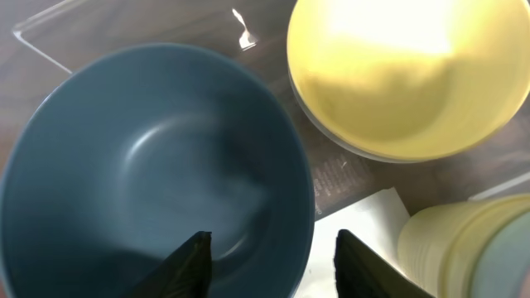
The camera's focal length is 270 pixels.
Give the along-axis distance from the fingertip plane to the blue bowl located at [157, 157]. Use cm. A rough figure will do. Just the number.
9

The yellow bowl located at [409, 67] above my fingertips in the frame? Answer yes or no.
Yes

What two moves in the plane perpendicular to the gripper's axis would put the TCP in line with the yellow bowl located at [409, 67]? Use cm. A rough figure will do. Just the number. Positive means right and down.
[9, -4]

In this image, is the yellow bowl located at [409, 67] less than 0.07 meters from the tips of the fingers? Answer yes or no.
No

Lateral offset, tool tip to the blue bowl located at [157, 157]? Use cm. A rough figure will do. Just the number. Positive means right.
-8

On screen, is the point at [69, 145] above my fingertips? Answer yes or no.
Yes

